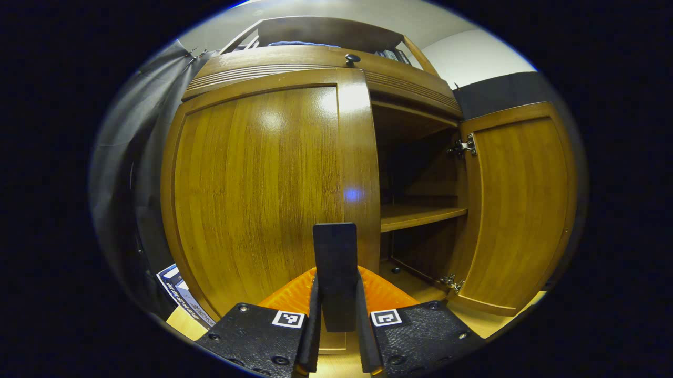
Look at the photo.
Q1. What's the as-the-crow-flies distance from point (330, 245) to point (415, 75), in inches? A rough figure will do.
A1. roughly 14 inches

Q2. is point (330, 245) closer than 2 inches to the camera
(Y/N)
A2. N

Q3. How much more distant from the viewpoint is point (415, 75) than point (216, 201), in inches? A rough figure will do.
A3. roughly 3 inches

